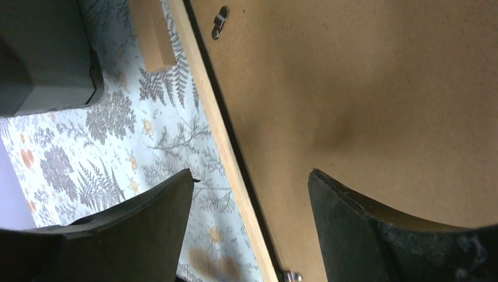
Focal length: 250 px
Tell me the sideways distance I'd have to cover to line up with the brown board at 358,79. In inches, please.
=> 2.3 right
Tell me the sideways distance I'd have to cover to line up with the small metal clip at 222,17. In inches, please.
=> 0.7 left
How far forward until the jaws are level with the small metal clip at 222,17? In inches, please. Leave out the unit.
=> 3.6
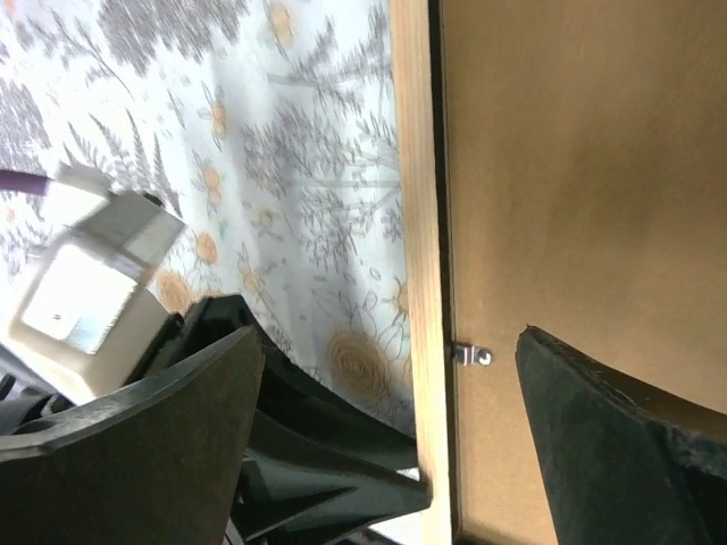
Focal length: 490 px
Tell me the sideways distance I'd have to cover to line up with the small metal clip. In inches, please.
=> 1.3 right
Tell me the sideways distance I'd have to cover to line up with the brown board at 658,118. In inches, please.
=> 3.0 right
How far forward until the jaws are level with the brown board? In inches, please. Leave out the unit.
=> 1.6
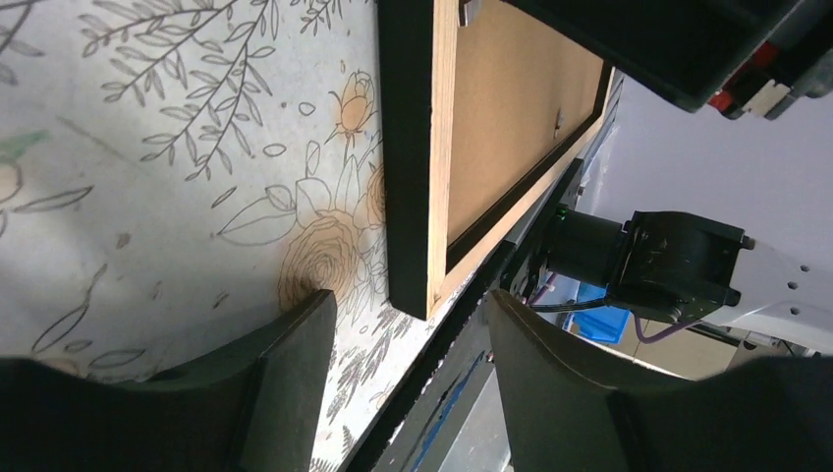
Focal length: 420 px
Tell me the sideways distance I'd have to cover to line up with the floral cloth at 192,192. In inches, please.
=> 2.0 left
